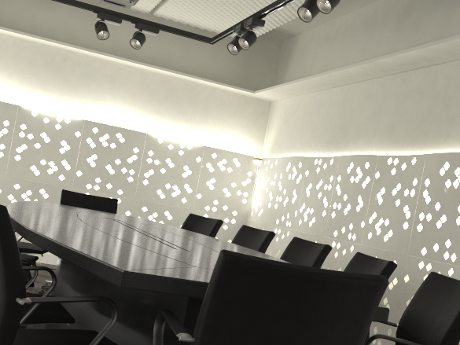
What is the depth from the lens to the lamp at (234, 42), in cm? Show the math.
Opposite edges: (241, 23), (230, 53)
Physical size parallel to the image plane ≈ 21.8 cm
Size in the image = sqrt((241 - 230)^2 + (53 - 23)^2) = 32 px
Focal length ≈ 700 px
Distance = focal length * physical size / size in the image = 700 * 21.8 / 32 = 476.9 cm
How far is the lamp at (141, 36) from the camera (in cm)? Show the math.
Opposite edges: (130, 46), (158, 26)
Physical size parallel to the image plane ≈ 25.5 cm
Size in the image = sqrt((158 - 130)^2 + (46 - 26)^2) = 34 px
Distance = focal length * physical size / size in the image = 700 * 25.5 / 34 = 525.0 cm
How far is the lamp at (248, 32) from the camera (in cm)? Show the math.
Opposite edges: (258, 17), (241, 48)
Physical size parallel to the image plane ≈ 23.2 cm
Size in the image = sqrt((258 - 241)^2 + (48 - 17)^2) = 35 px
Distance = focal length * physical size / size in the image = 700 * 23.2 / 35 = 464.0 cm
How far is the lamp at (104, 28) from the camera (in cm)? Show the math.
Opposite edges: (94, 24), (121, 24)
Physical size parallel to the image plane ≈ 19.1 cm
Size in the image = 121 - 94 = 27 px
Distance = focal length * physical size / size in the image = 700 * 19.1 / 27 = 495.2 cm
